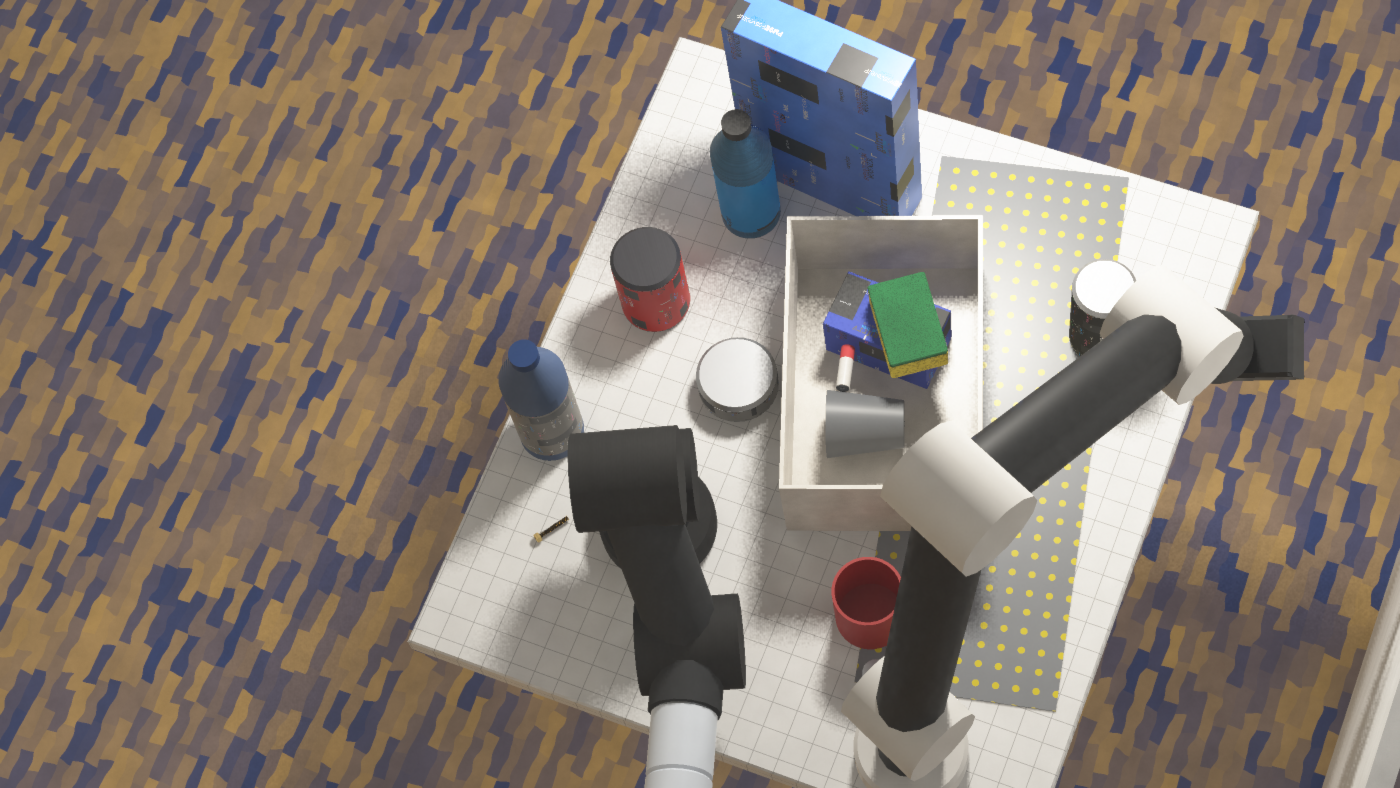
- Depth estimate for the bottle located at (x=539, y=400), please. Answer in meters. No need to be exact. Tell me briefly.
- Roughly 2.8m.
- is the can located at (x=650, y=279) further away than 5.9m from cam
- No
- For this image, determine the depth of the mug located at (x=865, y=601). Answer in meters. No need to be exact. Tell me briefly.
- 2.9m or so.
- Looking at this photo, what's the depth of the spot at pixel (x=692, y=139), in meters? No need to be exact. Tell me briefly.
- Maybe 3.1m.
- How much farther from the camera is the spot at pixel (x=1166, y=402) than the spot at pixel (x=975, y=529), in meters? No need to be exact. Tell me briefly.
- by 0.7m
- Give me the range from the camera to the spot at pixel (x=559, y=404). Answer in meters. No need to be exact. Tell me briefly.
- Looks like 2.8m.
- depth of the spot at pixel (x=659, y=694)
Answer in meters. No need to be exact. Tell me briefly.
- 2.7m, roughly.
